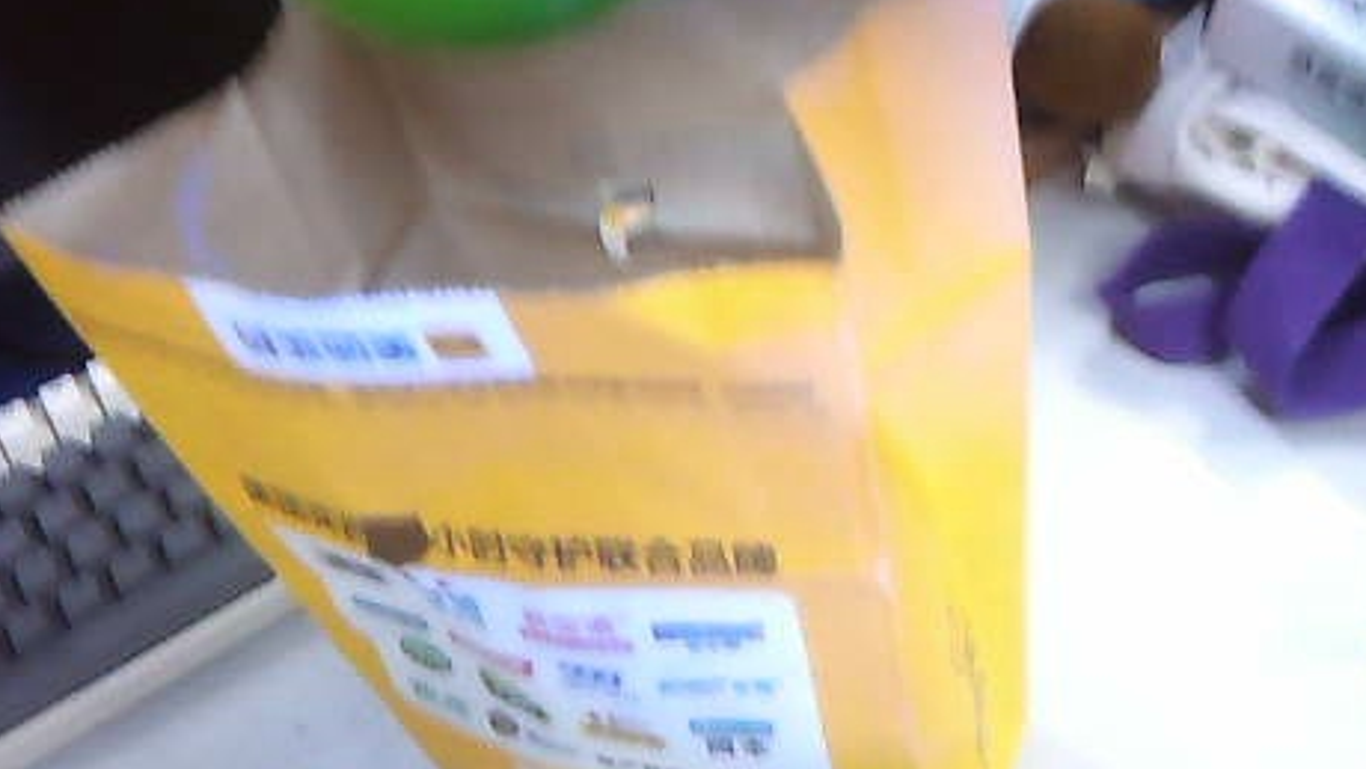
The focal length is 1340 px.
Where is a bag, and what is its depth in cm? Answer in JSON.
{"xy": [595, 357], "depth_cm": 20.1}
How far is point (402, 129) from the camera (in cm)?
29.4
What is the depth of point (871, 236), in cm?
22.1
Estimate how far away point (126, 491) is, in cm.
49.8
